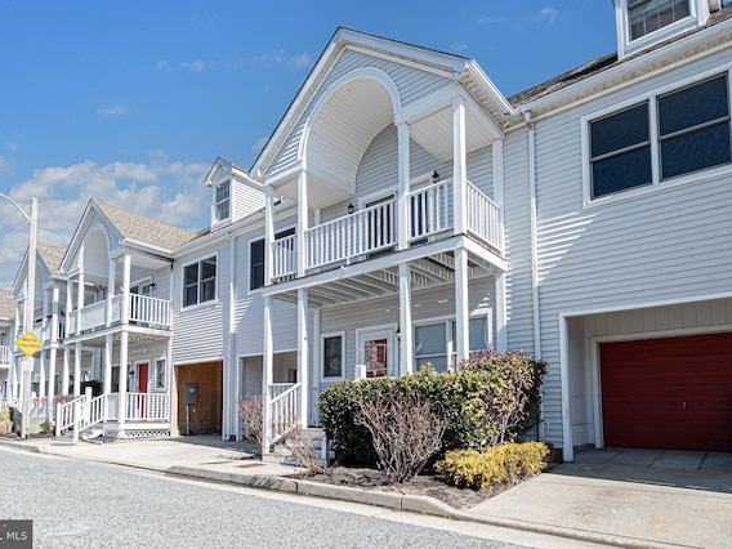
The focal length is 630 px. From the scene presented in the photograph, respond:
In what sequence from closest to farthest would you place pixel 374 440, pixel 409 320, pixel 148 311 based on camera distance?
pixel 374 440 < pixel 409 320 < pixel 148 311

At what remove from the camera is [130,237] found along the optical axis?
20453mm

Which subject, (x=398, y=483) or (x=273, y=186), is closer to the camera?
(x=398, y=483)

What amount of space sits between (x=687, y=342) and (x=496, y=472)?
5.22 meters

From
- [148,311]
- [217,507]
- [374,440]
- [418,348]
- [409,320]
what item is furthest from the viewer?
[148,311]

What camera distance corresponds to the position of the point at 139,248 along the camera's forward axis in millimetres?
20675

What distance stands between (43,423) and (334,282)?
14923 mm

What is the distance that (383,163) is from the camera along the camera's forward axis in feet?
47.4

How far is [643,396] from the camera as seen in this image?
11.8 metres

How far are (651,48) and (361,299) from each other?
25.1ft

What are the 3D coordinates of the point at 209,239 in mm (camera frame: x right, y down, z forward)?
(-4948, -1121, 19702)

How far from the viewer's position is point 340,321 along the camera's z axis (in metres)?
15.1

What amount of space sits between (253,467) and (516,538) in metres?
6.64

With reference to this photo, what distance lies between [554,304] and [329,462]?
4.96m

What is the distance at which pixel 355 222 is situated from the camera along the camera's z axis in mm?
12467

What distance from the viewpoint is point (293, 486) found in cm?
944

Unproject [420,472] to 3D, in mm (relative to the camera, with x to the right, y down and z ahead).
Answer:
(835, 3019, 9570)

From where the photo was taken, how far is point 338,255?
12.6 meters

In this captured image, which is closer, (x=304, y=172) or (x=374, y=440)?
(x=374, y=440)

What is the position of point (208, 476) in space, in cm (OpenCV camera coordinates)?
(-279, 357, 1103)

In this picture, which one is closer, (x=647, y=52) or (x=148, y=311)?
(x=647, y=52)

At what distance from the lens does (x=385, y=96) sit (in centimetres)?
1332

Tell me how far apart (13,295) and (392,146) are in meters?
25.6
